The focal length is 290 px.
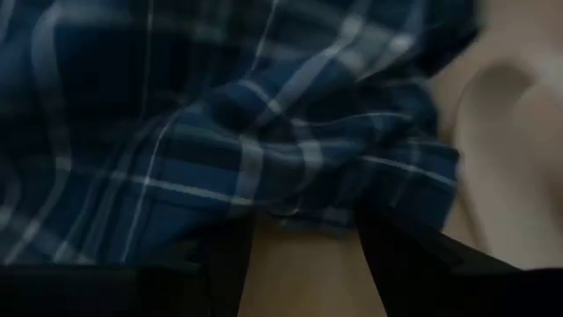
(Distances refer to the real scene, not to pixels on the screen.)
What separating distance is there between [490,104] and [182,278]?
6.72 inches

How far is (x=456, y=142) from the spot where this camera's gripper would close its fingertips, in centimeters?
8.8

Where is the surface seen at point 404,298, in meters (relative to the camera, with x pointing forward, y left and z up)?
(0.074, -0.032, -0.036)

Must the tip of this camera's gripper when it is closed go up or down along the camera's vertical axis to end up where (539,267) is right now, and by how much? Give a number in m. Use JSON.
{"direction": "down", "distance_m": 0.026}

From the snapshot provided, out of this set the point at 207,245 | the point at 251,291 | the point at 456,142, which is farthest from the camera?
the point at 456,142

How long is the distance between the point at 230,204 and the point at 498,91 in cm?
15.9

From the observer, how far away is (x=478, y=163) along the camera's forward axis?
0.137 m

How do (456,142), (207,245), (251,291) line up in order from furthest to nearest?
(456,142) > (251,291) > (207,245)

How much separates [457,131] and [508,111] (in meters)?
0.032

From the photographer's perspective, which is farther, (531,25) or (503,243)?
(531,25)

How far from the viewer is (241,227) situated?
0.276 feet

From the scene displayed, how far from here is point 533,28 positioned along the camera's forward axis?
0.171m

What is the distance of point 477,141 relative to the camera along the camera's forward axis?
142mm

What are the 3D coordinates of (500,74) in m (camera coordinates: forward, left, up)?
(0.157, -0.121, 0.048)

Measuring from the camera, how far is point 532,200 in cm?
12.9

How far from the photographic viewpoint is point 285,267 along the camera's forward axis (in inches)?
4.65

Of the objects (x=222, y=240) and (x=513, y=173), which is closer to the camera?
(x=222, y=240)

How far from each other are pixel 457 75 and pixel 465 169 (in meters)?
0.057

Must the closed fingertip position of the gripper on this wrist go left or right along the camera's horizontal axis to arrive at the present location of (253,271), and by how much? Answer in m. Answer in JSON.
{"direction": "left", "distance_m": 0.022}

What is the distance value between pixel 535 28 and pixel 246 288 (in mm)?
220

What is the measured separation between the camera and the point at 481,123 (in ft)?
0.478

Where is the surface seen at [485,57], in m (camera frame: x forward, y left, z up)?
(0.162, -0.116, 0.060)

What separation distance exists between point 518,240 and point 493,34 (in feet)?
0.403

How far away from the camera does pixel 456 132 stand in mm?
144

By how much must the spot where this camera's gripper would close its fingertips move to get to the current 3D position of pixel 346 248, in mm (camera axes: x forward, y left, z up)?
(12, -17, -18)

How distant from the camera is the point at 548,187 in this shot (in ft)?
0.430

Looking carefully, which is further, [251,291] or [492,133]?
[492,133]
